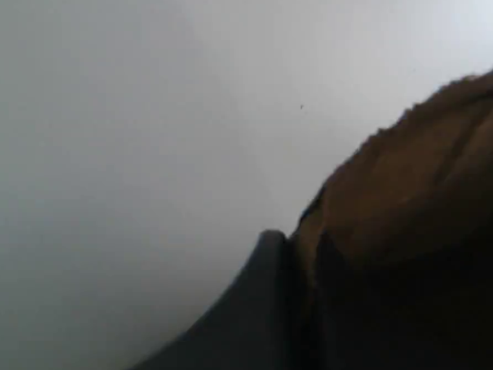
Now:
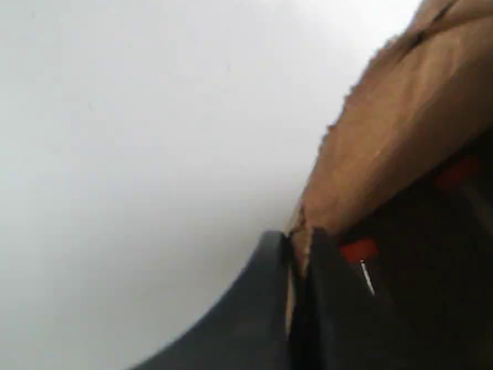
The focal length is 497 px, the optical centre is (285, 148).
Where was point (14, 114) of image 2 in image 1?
out of view
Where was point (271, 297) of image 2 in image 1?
on the gripper
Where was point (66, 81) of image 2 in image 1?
out of view
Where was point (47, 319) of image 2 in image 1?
out of view
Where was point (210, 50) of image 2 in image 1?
out of view
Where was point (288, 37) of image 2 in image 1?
out of view
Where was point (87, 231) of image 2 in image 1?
out of view
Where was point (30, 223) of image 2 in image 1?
out of view
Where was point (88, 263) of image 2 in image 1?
out of view
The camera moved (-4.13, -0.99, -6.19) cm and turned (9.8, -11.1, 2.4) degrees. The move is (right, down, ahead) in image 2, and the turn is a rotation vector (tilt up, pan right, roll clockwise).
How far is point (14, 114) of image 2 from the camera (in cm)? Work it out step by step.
Match in image 1: out of view, so can't triangulate
Depth ≈ 38.5 cm
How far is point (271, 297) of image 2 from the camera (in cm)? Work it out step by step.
Match in image 1: it moves with the camera, so can't triangulate
Depth ≈ 8.6 cm
